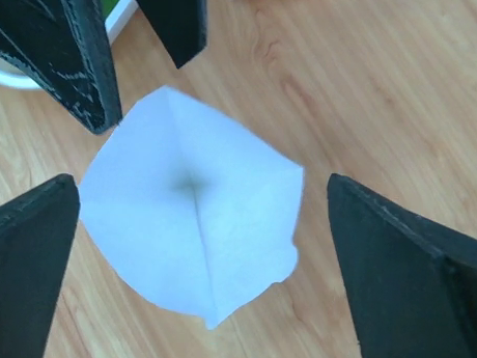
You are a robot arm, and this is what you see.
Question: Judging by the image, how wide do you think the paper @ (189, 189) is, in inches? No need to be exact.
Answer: 4 in

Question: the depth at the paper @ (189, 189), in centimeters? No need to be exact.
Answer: 27 cm

